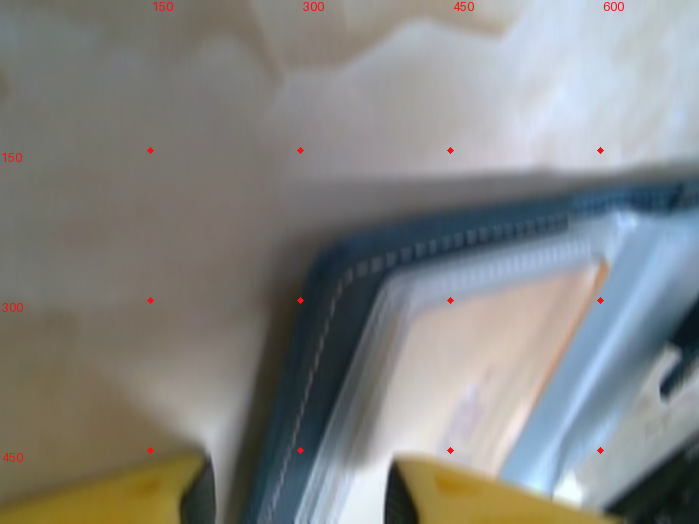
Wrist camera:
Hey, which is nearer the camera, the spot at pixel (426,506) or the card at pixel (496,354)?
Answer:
the spot at pixel (426,506)
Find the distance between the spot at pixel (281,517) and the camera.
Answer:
9.5 centimeters
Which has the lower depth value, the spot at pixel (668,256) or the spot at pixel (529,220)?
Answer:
the spot at pixel (529,220)
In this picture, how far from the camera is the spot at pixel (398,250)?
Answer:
8.0 centimeters
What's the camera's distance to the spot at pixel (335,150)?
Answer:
7.2 centimeters
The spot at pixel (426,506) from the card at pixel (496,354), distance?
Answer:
4.0 centimeters
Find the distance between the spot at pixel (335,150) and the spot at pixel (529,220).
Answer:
4.2 centimeters
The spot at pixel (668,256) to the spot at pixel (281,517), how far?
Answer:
10.0 centimeters
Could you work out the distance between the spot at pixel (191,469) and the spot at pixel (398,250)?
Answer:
4.3 centimeters
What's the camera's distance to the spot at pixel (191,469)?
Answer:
8.2 centimeters
